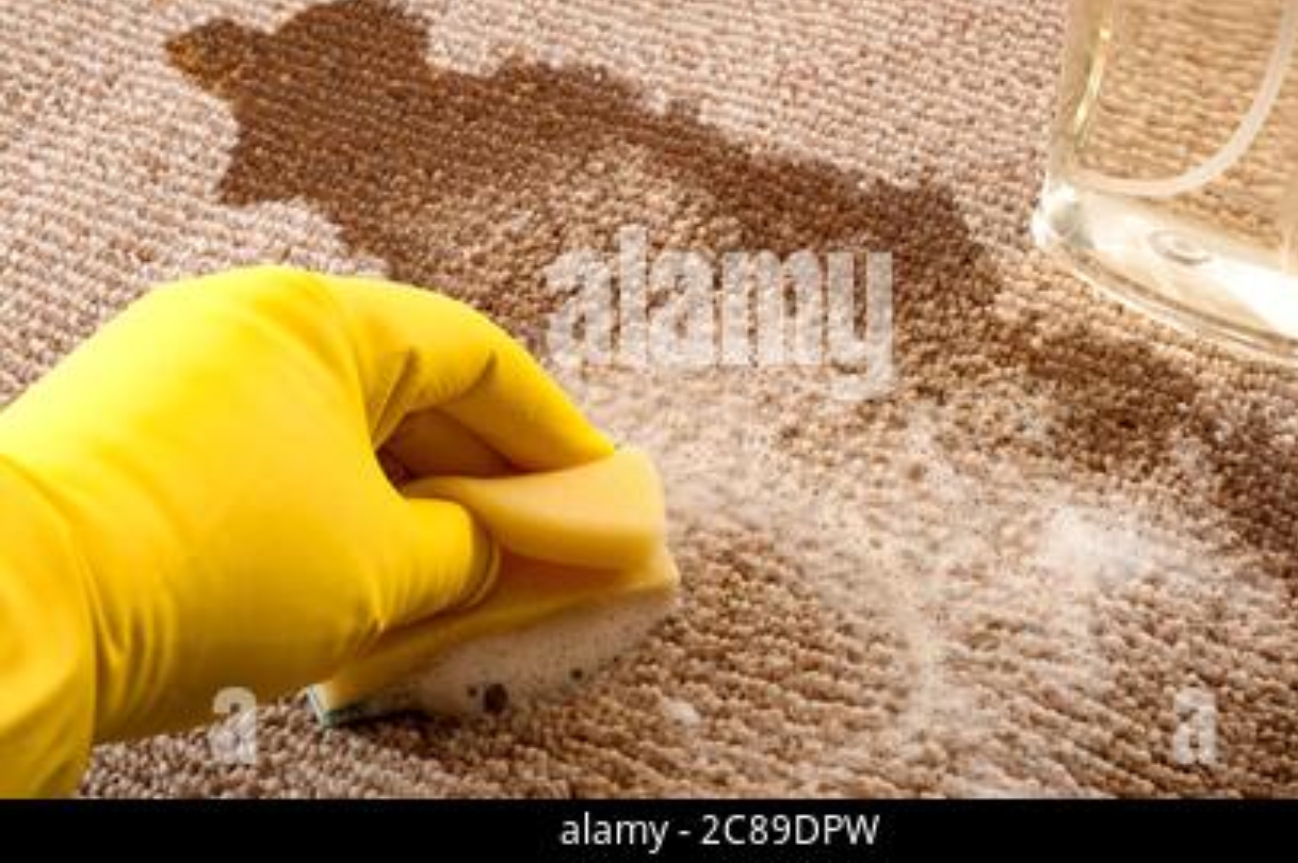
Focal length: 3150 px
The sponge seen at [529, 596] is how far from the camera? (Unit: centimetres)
About 70.0 cm.
